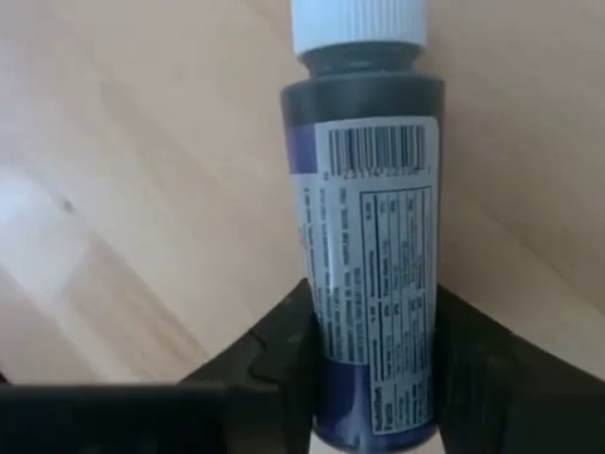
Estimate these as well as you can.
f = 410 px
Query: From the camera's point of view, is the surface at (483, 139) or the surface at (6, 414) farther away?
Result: the surface at (483, 139)
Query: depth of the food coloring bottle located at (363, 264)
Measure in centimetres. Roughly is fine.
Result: approximately 7 cm
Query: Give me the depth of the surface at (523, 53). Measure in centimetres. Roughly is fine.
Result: approximately 8 cm
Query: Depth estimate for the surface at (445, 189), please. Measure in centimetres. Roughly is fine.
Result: approximately 9 cm
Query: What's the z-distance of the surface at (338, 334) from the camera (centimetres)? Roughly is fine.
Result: approximately 8 cm
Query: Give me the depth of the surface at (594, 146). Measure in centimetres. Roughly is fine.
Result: approximately 8 cm
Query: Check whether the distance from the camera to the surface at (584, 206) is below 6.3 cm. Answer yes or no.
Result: no
